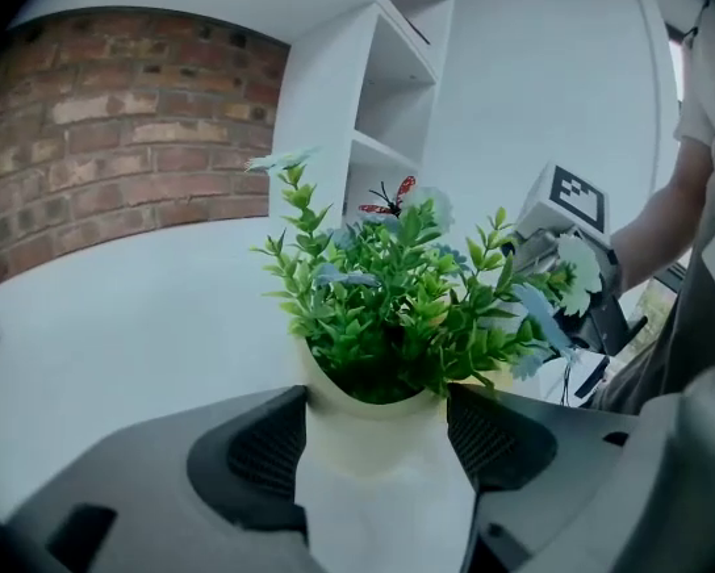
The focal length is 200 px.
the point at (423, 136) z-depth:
16.7 in
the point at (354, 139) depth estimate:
10.6 in
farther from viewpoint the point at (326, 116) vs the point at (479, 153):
the point at (479, 153)
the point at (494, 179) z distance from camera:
14.4 in
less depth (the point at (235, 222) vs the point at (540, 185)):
the point at (540, 185)
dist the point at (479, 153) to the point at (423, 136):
5.8 in
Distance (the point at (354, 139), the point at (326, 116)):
2.8 in
